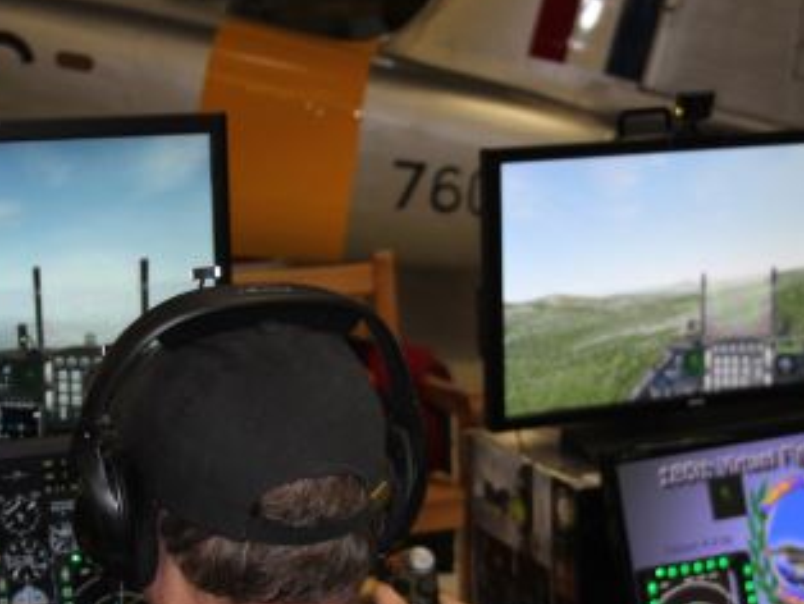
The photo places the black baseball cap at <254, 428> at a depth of 5.1 feet.
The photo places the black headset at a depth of 5.4 feet.
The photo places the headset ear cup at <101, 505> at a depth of 5.5 feet.
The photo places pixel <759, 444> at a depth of 7.7 feet.
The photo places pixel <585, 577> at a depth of 8.1 feet.
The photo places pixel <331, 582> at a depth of 5.2 feet.
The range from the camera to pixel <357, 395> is 5.3 feet.
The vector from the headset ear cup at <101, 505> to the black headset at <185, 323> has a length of 0.5 feet.
